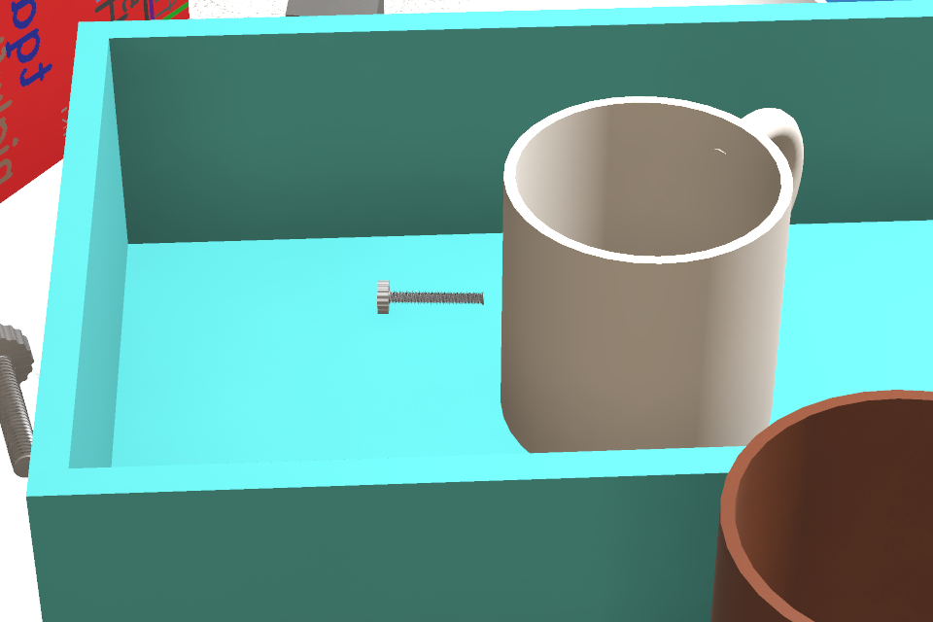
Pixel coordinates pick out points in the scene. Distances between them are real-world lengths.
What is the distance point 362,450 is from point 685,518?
0.436 feet

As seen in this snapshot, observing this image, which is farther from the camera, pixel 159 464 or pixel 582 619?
pixel 159 464

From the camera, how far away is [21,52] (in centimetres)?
80.4

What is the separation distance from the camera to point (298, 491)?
0.61m

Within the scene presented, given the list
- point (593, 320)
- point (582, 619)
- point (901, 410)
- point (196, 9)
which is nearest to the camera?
point (901, 410)

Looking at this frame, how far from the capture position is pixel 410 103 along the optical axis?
77.6cm

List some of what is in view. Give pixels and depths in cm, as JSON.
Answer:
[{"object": "mug", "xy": [644, 316], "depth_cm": 68.0}]

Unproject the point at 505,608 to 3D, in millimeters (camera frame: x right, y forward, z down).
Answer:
(9, 637, 70)

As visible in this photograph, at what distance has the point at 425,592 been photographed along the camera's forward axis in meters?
0.63

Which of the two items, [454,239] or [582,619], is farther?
[454,239]

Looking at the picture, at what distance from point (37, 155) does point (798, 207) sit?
0.762 ft

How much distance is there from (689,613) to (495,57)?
19.7 centimetres

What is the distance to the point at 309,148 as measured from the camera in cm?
78.4

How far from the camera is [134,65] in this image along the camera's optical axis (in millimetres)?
763

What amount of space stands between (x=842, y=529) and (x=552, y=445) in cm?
13.0

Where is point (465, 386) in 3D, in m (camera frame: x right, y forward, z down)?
(0.000, 0.750, 0.021)

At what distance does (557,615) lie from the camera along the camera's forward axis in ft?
2.10

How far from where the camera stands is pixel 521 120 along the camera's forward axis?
0.78 metres
